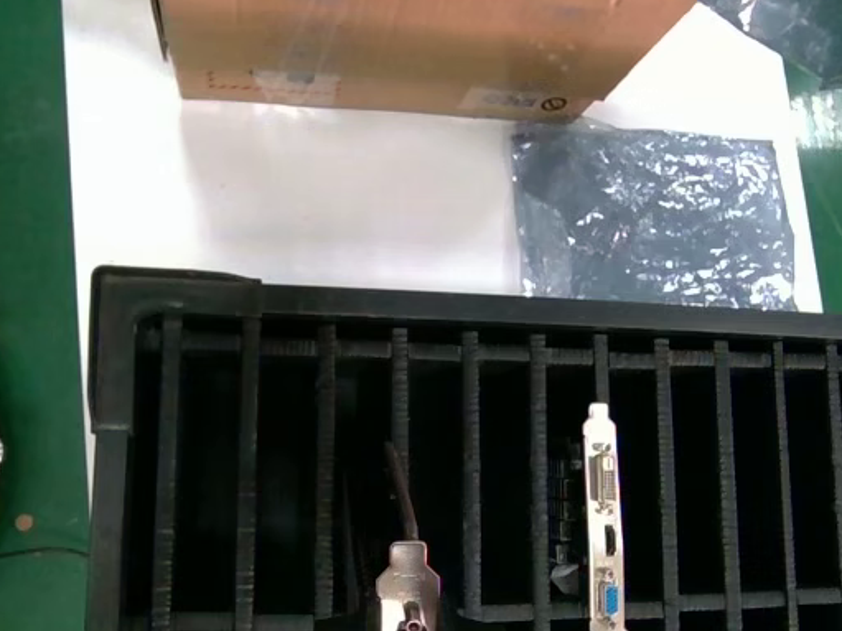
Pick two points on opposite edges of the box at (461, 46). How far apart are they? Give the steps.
Actual span ≈ 29.7 cm
Edges: (163, 46), (653, 46)
Span in the image = 653 - 163 = 490 px
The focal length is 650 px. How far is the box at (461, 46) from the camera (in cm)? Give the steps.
Distance = focal length · actual span / span in the image = 650 · 29.7 / 490 = 39.4 cm
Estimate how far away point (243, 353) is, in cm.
32.7
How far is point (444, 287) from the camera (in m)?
0.467
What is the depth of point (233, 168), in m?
0.451
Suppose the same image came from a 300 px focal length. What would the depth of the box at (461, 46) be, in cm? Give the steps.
Distance = focal length · actual span / span in the image = 300 · 29.7 / 490 = 18.2 cm
